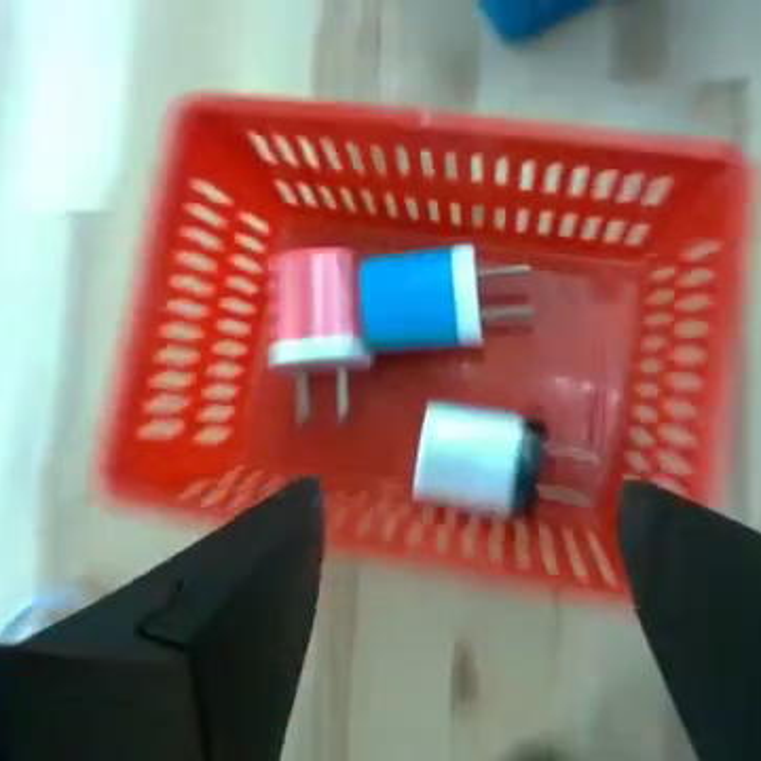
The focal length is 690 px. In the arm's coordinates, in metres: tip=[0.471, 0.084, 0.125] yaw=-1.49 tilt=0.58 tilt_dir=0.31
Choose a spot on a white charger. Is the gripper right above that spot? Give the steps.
White charger: at (472, 457)
Going straight down, the gripper lands at: (492, 521)
Error right in the image ≈ -0.005 m
Error up in the image ≈ 0.016 m
Image right, in the arm's axes = (cos(yaw), sin(yaw)) = (cos(-1.49), sin(-1.49)) = (0.081, -0.997)
Image up, in the arm's axes = (-sin(yaw), cos(yaw)) = (0.997, 0.081)
Move = error right × image right + error up × image up = -0.005 × (0.081, -0.997) + 0.016 × (0.997, 0.081) = (0.016, 0.006) m
Target = tip + move = (0.471, 0.084) + (0.016, 0.006) = (0.487, 0.090) m
Distance to move = √(0.016² + 0.006²) = 0.017 m
Lined up (within 0.02 m)? 0.017 < 0.02, so yes
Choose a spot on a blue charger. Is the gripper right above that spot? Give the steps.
Blue charger: at (425, 301)
Going straight down, the gripper lands at: (492, 521)
Error right in the image ≈ -0.017 m
Error up in the image ≈ 0.062 m
Image right, in the arm's axes = (cos(yaw), sin(yaw)) = (cos(-1.49), sin(-1.49)) = (0.081, -0.997)
Image up, in the arm's axes = (-sin(yaw), cos(yaw)) = (0.997, 0.081)
Move = error right × image right + error up × image up = -0.017 × (0.081, -0.997) + 0.062 × (0.997, 0.081) = (0.060, 0.022) m
Target = tip + move = (0.471, 0.084) + (0.060, 0.022) = (0.531, 0.106) m
Distance to move = √(0.060² + 0.022²) = 0.064 m
Lined up (within 0.02 m)? 0.064 ≥ 0.02, so no
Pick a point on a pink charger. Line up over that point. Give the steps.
Pink charger: at (316, 311)
Going straight down, the gripper lands at: (492, 521)
Error right in the image ≈ -0.049 m
Error up in the image ≈ 0.060 m
Image right, in the arm's axes = (cos(yaw), sin(yaw)) = (cos(-1.49), sin(-1.49)) = (0.081, -0.997)
Image up, in the arm's axes = (-sin(yaw), cos(yaw)) = (0.997, 0.081)
Move = error right × image right + error up × image up = -0.049 × (0.081, -0.997) + 0.060 × (0.997, 0.081) = (0.056, 0.054) m
Target = tip + move = (0.471, 0.084) + (0.056, 0.054) = (0.527, 0.138) m
Distance to move = √(0.056² + 0.054²) = 0.078 m
Lined up already (within 0.02 m)? 0.078 ≥ 0.02, so no
